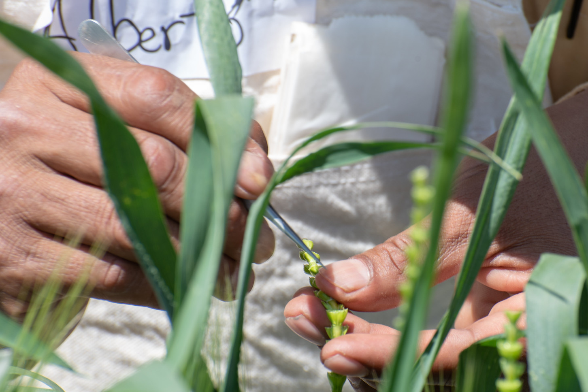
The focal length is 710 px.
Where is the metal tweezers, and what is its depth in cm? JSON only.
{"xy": [116, 50], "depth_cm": 21.2}
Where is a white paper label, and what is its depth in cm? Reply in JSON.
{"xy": [174, 22], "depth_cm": 30.5}
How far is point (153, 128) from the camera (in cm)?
20.2
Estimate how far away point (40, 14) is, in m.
0.295
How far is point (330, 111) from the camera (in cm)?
32.1
